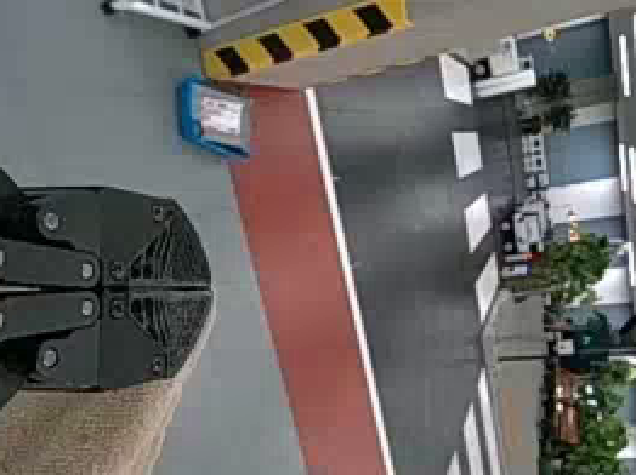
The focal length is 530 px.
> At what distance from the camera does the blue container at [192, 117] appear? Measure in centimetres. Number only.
179.9
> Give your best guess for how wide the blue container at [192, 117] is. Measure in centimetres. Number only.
22.8
